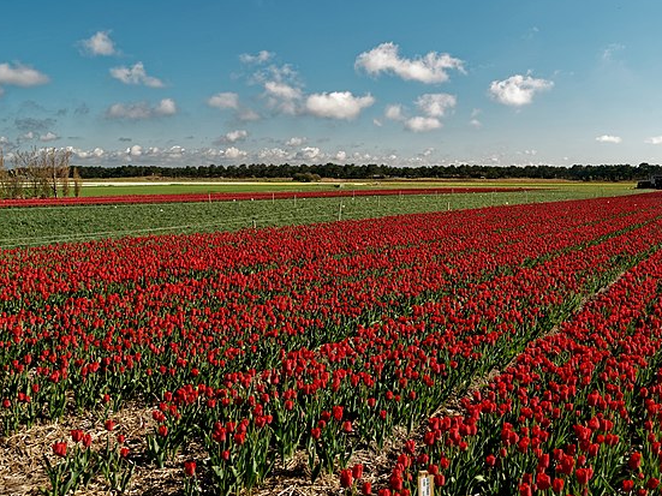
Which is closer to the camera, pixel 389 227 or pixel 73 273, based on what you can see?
pixel 73 273

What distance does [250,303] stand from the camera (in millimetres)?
10500

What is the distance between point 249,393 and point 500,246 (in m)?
14.4

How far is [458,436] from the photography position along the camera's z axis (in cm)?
434

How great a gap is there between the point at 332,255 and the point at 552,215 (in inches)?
769

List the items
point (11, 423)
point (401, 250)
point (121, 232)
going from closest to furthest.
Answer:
point (11, 423)
point (401, 250)
point (121, 232)

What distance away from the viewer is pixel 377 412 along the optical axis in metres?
5.71

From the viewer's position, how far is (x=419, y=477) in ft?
9.57

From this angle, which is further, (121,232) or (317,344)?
(121,232)

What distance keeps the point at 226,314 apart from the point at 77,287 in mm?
4478

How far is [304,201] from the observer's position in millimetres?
56238

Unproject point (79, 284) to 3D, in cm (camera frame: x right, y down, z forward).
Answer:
(-517, 74, 1223)

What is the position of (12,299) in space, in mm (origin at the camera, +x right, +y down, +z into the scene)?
(-5747, 932, 10819)

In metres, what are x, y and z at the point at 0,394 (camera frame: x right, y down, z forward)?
(-3.51, 1.56, 6.39)

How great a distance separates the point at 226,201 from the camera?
5923cm

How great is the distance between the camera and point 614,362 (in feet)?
20.3

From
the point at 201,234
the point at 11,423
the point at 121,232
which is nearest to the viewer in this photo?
the point at 11,423

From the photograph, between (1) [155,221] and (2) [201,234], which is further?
(1) [155,221]

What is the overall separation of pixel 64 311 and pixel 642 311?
30.5ft

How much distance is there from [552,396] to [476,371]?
1.79 meters

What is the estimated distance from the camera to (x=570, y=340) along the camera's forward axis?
23.9 ft

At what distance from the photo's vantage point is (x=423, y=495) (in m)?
2.97

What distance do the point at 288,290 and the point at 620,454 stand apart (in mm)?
7796
